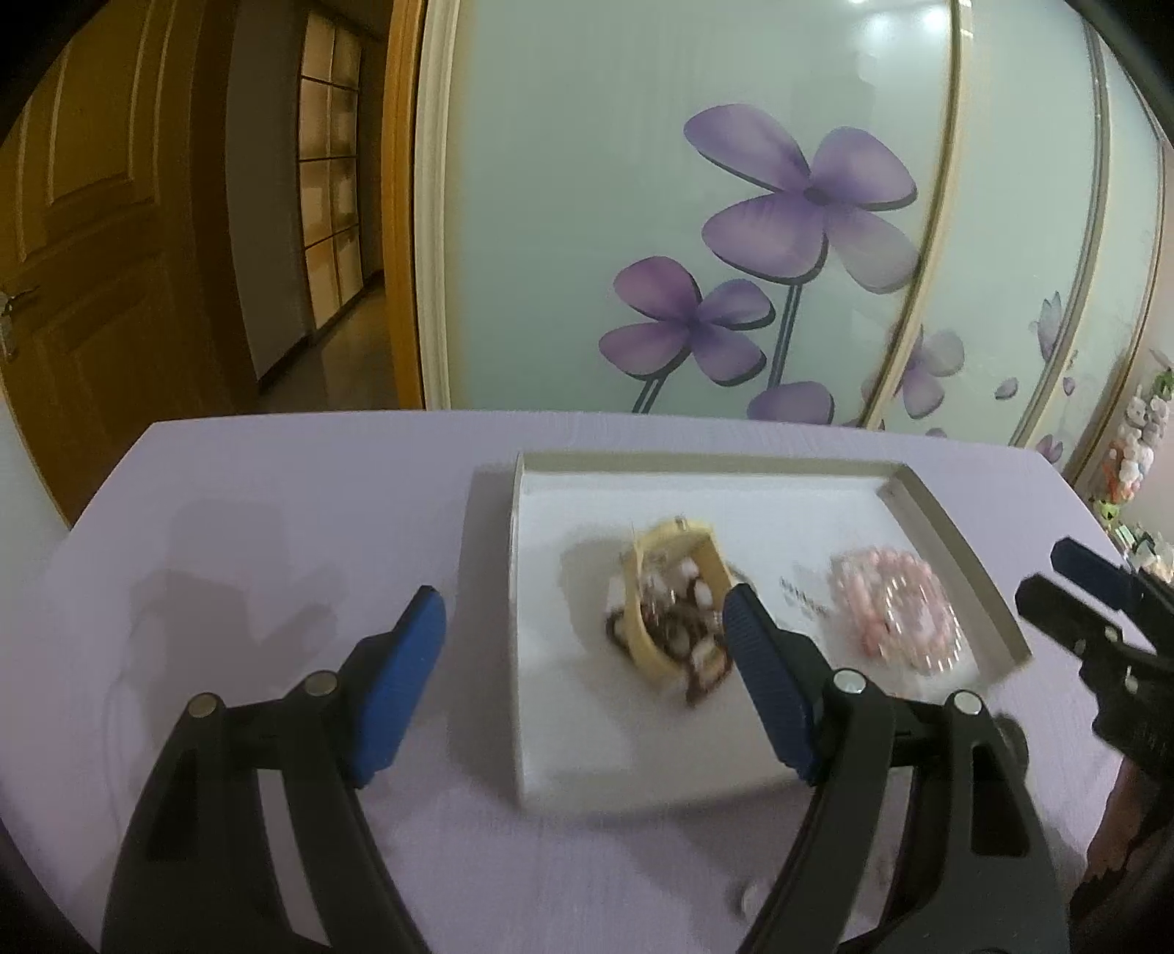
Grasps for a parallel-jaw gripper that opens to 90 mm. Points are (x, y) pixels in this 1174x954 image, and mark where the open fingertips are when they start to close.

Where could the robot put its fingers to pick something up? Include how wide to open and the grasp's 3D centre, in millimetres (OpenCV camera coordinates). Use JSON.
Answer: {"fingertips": [[715, 769], [722, 827]], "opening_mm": 26, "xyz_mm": [51, 122, 136]}

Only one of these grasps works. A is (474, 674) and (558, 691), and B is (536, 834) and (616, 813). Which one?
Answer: A

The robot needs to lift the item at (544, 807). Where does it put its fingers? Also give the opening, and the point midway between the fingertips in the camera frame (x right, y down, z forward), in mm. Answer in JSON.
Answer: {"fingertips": [[481, 652], [547, 638]], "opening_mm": 30, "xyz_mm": [-30, 72, 183]}

